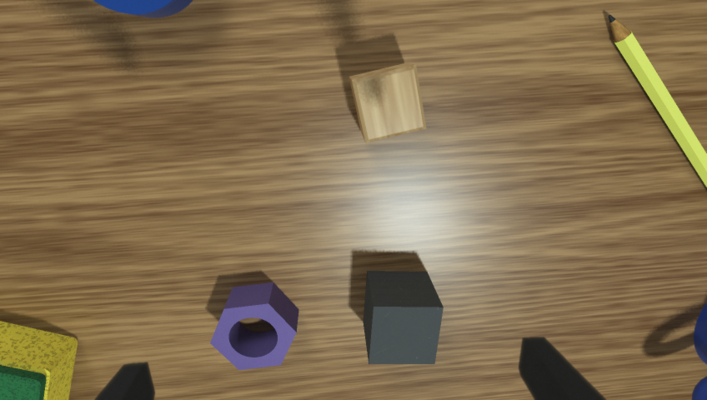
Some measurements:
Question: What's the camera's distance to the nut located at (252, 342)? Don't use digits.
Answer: twenty-two centimetres

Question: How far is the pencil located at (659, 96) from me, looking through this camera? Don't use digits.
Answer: nineteen centimetres

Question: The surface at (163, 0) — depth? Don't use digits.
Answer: sixteen centimetres

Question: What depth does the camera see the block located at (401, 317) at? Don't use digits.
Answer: twenty centimetres

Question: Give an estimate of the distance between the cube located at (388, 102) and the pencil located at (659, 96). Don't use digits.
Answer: thirteen centimetres

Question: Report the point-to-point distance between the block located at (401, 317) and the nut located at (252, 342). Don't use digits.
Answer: nine centimetres

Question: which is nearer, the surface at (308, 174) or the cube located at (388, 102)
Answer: the cube located at (388, 102)

